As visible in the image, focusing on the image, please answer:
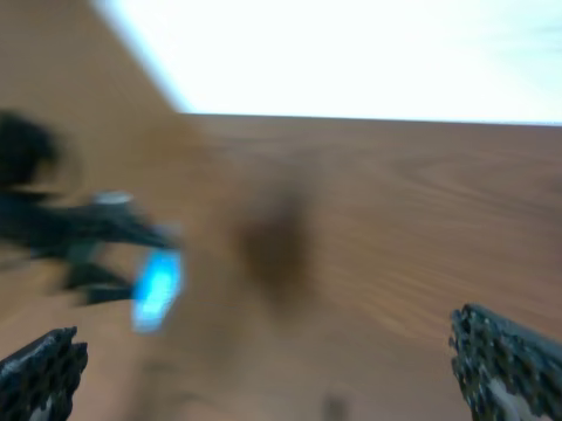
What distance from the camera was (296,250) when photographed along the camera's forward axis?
0.584 m

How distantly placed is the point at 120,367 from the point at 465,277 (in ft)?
1.710

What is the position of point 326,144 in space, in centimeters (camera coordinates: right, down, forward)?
(8.2, -12.3, 71.1)

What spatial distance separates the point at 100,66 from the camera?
2.952 feet

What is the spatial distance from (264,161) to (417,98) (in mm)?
299

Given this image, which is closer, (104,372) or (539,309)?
(539,309)

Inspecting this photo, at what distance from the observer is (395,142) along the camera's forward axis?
0.638 metres

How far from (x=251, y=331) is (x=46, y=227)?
30.1 centimetres

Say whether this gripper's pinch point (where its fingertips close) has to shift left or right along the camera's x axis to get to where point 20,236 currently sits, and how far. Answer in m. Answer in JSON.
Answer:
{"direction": "left", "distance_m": 0.234}

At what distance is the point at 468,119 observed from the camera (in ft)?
1.960

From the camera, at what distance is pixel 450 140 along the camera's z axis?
1.936ft

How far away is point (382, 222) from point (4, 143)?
46.1 centimetres

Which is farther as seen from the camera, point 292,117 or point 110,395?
point 292,117

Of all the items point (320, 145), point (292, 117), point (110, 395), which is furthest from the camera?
point (292, 117)

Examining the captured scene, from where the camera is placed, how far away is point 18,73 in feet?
2.537

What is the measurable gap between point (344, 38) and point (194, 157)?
17.65 inches

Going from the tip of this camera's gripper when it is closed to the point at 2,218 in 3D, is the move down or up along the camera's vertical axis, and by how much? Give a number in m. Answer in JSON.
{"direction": "up", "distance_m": 0.027}

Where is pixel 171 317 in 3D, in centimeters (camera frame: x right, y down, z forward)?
(-17.9, 17.5, 60.9)

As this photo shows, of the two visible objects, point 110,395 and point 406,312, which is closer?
point 406,312

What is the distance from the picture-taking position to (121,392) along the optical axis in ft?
1.837

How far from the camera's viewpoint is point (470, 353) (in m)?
0.086

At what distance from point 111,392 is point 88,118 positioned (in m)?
0.648

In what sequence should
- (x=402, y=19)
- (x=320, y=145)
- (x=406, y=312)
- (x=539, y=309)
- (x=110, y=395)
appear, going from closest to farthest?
(x=539, y=309) < (x=406, y=312) < (x=402, y=19) < (x=110, y=395) < (x=320, y=145)

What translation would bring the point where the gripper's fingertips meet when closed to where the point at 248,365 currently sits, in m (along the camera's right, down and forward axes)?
(-0.035, 0.170, 0.405)

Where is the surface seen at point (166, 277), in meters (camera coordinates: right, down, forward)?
(-0.117, 0.069, 0.380)

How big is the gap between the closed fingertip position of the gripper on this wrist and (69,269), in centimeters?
33.7

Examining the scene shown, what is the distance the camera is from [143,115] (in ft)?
3.318
